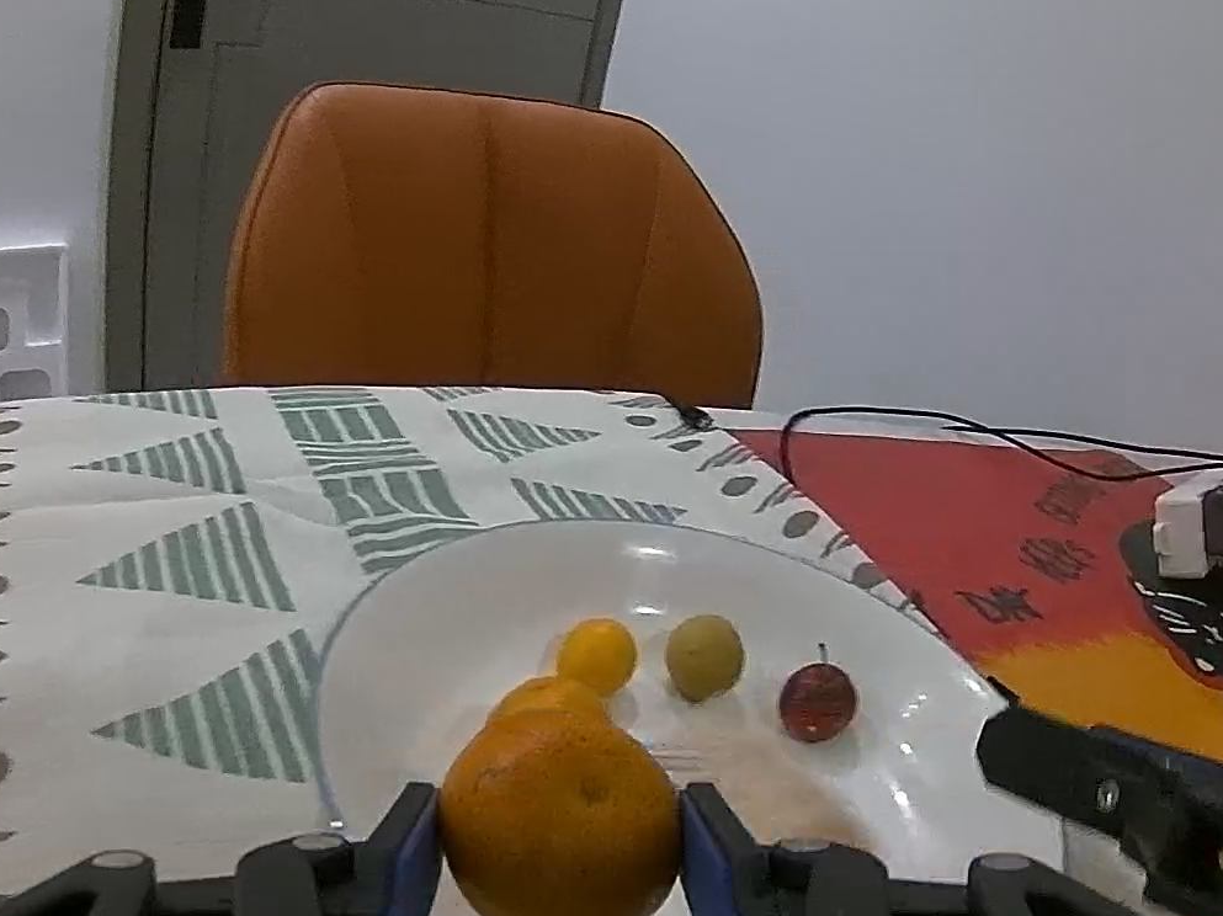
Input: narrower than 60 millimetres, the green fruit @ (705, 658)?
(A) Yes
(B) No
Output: (A)
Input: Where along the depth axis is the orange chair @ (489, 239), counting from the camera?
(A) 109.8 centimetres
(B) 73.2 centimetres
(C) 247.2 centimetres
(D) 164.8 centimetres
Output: (B)
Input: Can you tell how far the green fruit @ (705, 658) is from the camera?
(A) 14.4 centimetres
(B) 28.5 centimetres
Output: (B)
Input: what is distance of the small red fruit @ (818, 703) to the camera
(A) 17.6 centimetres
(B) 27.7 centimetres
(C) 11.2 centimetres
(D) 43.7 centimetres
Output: (B)
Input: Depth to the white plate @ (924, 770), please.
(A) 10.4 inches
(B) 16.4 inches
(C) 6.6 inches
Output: (A)
